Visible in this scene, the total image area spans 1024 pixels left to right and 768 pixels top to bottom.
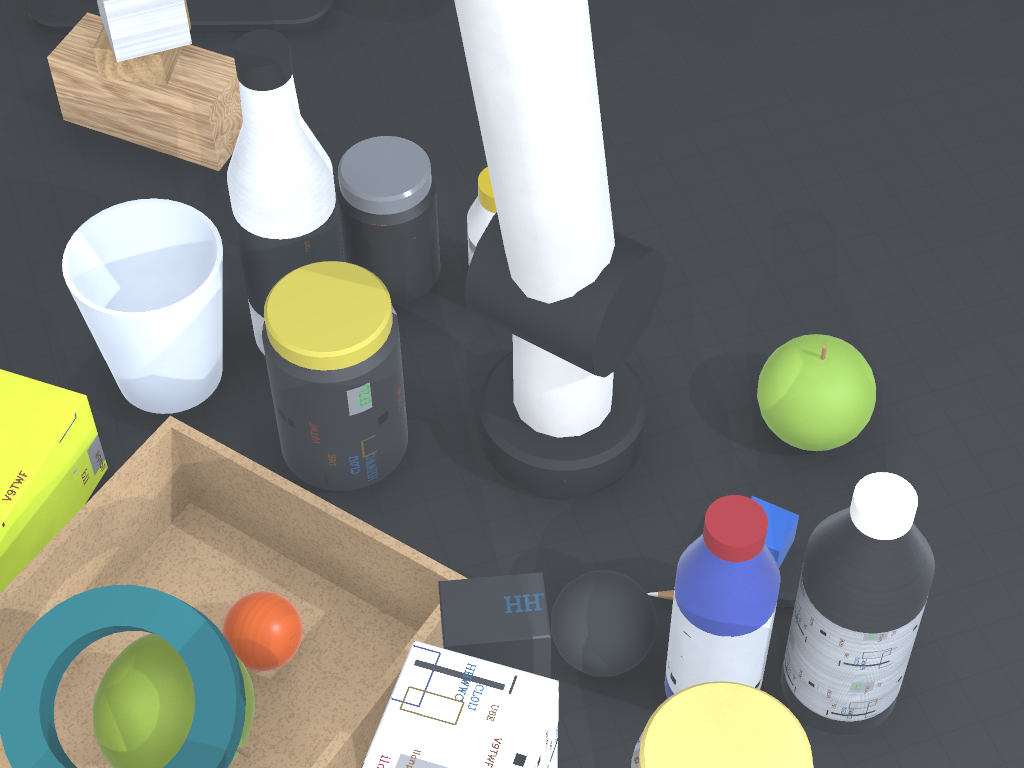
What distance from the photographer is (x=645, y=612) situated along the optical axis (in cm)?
99.8

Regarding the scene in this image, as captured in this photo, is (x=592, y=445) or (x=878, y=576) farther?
(x=592, y=445)

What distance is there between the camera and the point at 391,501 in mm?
1101

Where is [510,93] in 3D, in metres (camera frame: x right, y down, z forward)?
(-0.001, -0.129, 0.840)

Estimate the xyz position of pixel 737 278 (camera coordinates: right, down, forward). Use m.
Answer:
(0.144, -0.067, 1.207)

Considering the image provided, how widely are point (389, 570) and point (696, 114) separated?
0.450m

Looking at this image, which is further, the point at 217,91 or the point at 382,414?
the point at 217,91

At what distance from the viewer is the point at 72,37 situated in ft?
4.173

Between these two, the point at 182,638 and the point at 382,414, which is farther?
the point at 382,414

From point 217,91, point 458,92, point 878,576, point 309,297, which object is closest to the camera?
point 878,576

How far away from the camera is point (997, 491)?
3.615 ft

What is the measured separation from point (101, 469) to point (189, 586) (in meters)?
0.099

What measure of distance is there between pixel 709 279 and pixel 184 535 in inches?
14.56

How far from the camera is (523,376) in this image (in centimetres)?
106.0

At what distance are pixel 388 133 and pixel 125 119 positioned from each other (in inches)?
6.96

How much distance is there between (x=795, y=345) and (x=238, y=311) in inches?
13.82

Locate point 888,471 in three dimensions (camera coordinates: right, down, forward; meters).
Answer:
(0.221, 0.051, 1.111)

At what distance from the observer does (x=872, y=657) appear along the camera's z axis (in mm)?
942

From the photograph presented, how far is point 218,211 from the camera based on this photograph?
1248 mm

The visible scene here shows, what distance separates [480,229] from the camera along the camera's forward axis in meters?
1.132

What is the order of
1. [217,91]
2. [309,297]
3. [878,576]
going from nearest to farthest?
[878,576]
[309,297]
[217,91]

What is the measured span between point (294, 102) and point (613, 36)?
1.276 ft

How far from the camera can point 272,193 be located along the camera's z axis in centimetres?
105.1
